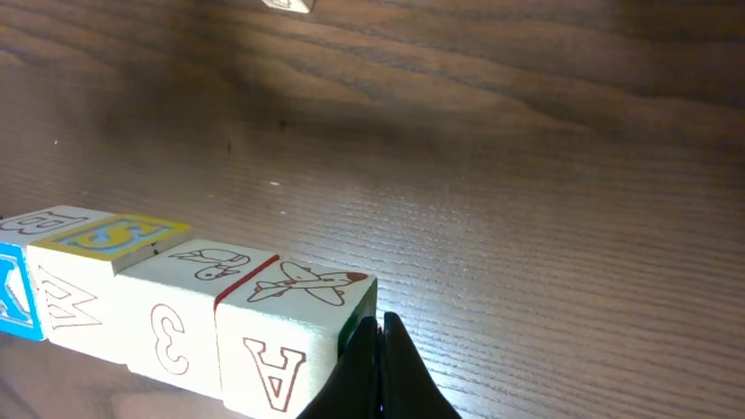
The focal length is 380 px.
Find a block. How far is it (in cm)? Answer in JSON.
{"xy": [78, 257], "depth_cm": 10.6}
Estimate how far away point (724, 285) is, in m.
0.168
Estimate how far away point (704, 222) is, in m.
0.170
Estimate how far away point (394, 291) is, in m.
0.205
